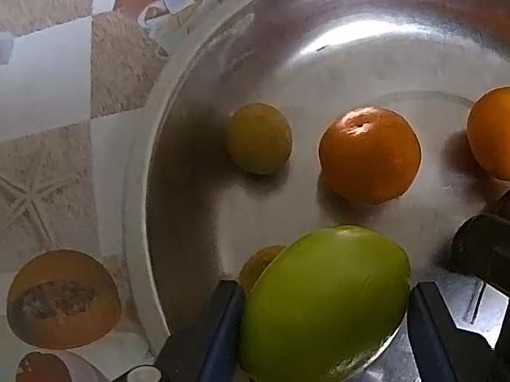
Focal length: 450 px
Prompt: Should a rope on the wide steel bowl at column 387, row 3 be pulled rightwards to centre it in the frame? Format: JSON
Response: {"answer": "no"}

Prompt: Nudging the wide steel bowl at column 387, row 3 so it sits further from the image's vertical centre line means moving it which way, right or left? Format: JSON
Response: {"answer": "right"}

